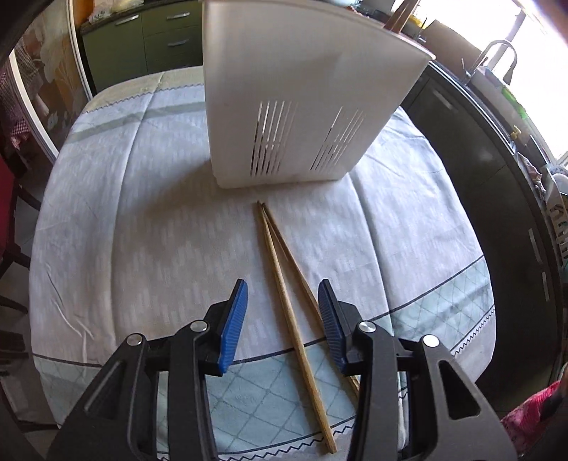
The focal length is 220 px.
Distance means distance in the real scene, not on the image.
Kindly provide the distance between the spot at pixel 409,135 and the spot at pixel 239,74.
0.331 meters

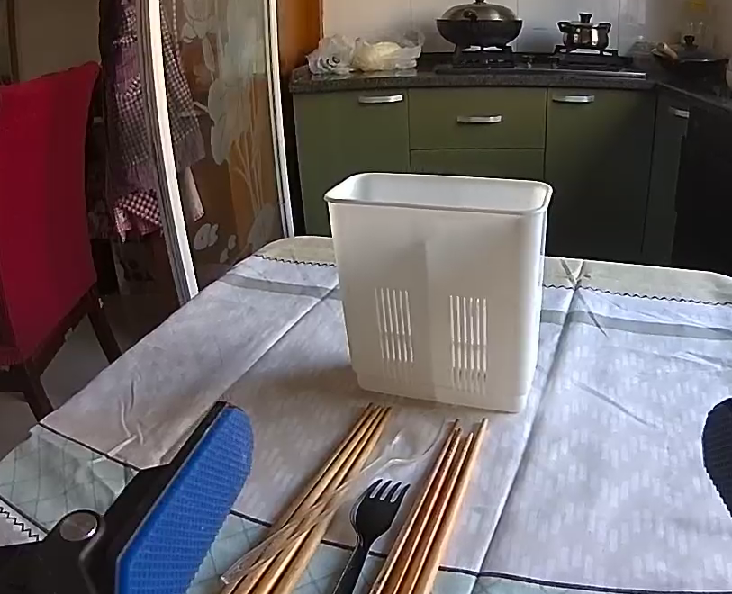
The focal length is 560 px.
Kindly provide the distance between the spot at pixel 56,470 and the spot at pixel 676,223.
1.736 meters

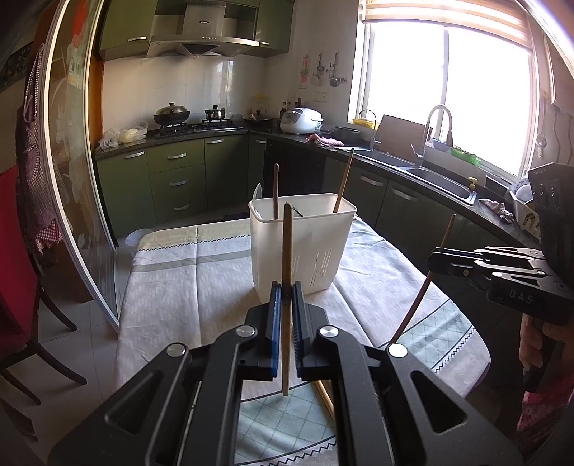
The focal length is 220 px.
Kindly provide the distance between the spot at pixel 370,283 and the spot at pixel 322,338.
0.364 meters

